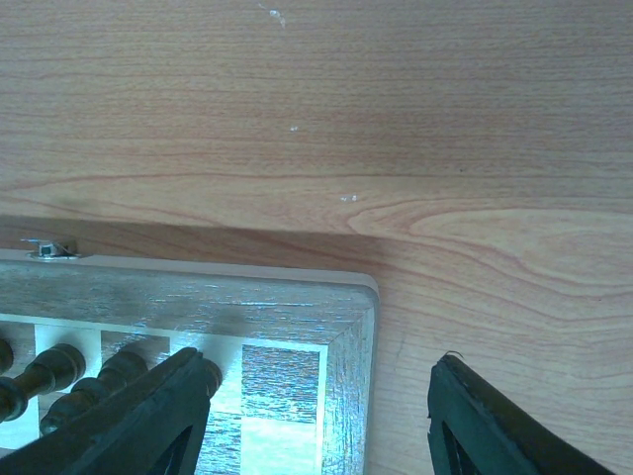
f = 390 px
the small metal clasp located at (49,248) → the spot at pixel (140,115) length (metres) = 0.072
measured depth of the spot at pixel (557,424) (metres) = 0.166
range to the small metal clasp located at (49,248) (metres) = 0.170
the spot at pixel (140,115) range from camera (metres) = 0.172
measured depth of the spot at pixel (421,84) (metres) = 0.157
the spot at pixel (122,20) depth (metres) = 0.168
